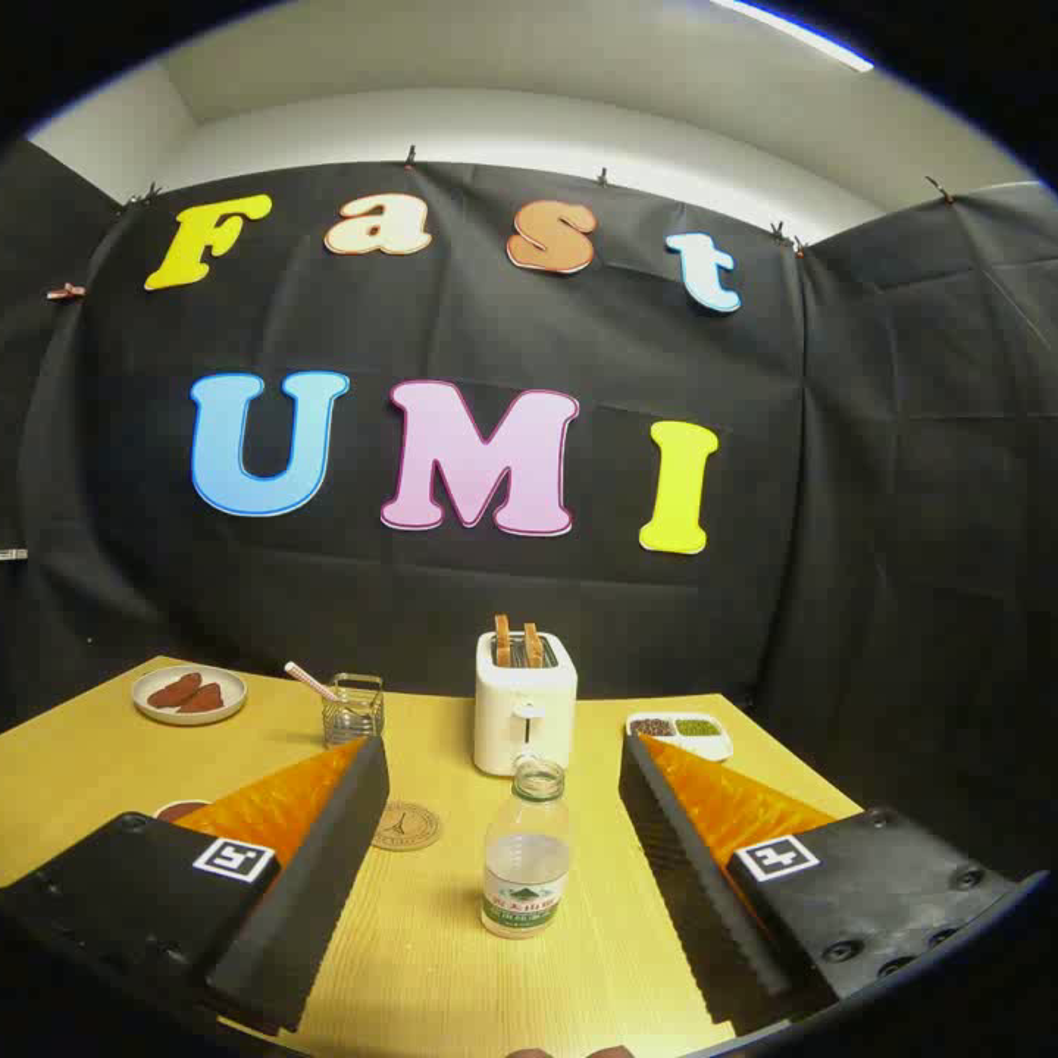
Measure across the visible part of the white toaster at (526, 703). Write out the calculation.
Real size ≈ 11.5 cm
Edges: (475, 701), (573, 706)
Size in the image = sqrt((573 - 475)^2 + (706 - 701)^2) = 98 px
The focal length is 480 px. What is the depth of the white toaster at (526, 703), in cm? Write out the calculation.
Distance = focal length * real size / size in the image = 480 * 11.5 / 98 = 56.3 cm
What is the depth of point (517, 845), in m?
0.24
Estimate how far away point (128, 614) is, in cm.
78.9
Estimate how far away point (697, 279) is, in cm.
87.7
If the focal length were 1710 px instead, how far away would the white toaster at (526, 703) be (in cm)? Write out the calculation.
Distance = focal length * real size / size in the image = 1710 * 11.5 / 98 = 200.7 cm
